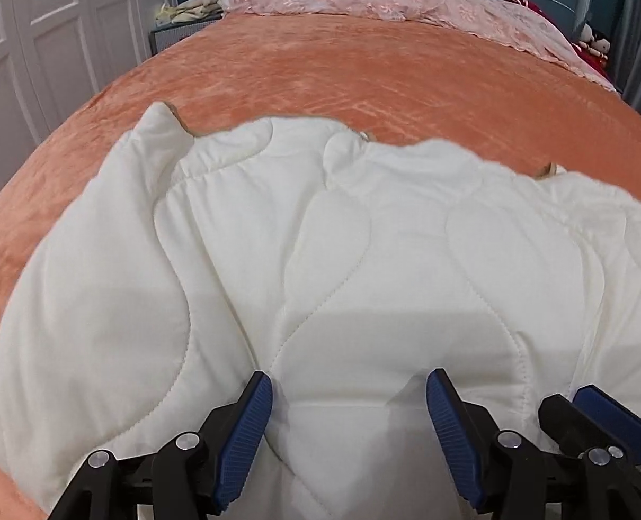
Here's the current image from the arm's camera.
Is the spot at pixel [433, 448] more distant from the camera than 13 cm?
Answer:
no
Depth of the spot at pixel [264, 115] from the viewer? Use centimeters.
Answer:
33
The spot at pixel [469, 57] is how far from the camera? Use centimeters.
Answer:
61
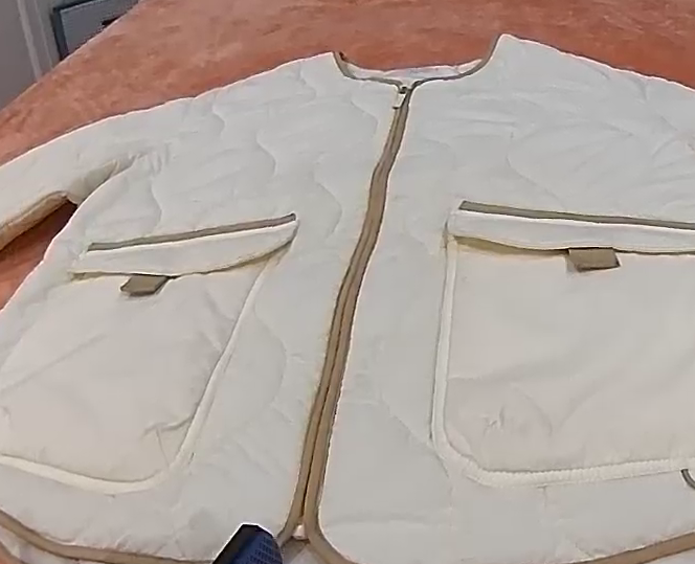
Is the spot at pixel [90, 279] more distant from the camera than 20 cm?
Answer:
yes
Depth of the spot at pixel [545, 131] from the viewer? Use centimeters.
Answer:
44
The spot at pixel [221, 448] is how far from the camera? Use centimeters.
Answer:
25
